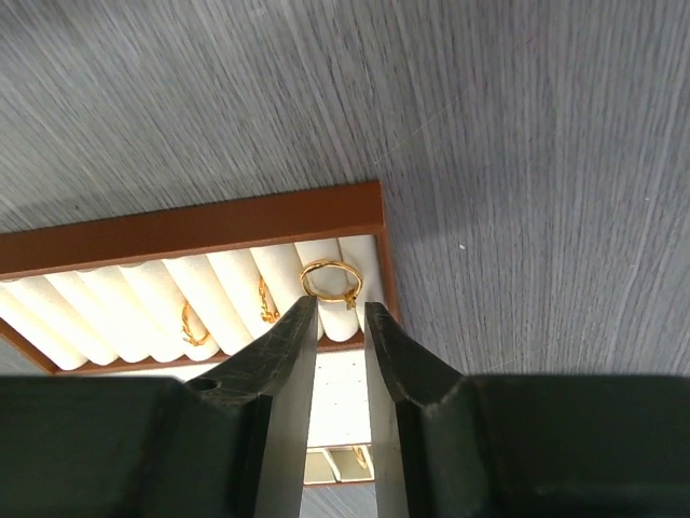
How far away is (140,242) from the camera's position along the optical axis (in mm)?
138

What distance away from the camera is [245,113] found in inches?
4.91

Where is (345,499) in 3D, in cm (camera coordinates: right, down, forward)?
(-0.1, 21.0, 36.6)

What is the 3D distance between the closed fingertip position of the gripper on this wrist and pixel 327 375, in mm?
47

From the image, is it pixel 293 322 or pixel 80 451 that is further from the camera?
pixel 293 322

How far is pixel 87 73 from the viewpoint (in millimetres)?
117

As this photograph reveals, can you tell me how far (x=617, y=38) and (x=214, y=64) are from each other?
0.108m

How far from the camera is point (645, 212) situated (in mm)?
149

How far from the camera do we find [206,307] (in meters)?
0.152

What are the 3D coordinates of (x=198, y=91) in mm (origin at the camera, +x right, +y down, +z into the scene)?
(-42, -48, 120)

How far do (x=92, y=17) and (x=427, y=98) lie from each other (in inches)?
3.59

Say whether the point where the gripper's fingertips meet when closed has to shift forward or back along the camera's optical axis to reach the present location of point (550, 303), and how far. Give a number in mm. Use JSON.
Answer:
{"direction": "forward", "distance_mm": 34}

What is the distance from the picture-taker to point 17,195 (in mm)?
146

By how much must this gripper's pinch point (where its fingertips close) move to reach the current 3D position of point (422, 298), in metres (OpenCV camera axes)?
(0.035, -0.001, 0.031)

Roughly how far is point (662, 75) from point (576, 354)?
0.455 feet

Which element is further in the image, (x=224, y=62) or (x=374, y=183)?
(x=374, y=183)

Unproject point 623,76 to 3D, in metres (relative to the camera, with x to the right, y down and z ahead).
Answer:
(0.077, -0.051, 0.116)

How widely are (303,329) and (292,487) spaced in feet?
0.123

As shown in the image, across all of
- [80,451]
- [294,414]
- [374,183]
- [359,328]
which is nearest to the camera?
[80,451]

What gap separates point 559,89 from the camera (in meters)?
0.119

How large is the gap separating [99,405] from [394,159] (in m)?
0.116

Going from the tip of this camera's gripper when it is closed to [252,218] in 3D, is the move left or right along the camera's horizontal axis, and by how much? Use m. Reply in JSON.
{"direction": "left", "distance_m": 0.028}

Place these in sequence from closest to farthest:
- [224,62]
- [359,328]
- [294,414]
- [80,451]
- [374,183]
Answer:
[80,451] < [294,414] < [224,62] < [374,183] < [359,328]

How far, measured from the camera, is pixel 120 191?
144mm

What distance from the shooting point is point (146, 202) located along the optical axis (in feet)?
0.483

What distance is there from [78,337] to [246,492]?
0.142 m

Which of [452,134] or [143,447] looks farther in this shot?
[452,134]
